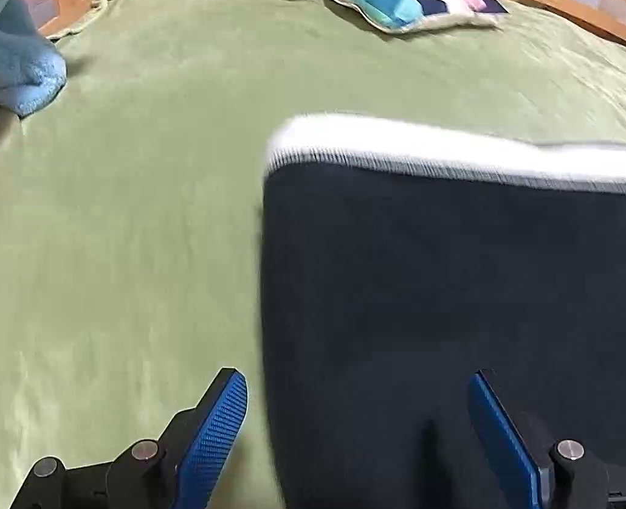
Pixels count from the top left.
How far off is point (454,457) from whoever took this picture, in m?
0.128 meters

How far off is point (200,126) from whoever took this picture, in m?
0.340 meters

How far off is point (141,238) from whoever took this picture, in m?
0.255 meters

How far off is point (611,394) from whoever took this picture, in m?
0.139 meters

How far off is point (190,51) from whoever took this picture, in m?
0.460 meters

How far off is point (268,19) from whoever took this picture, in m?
0.542 meters

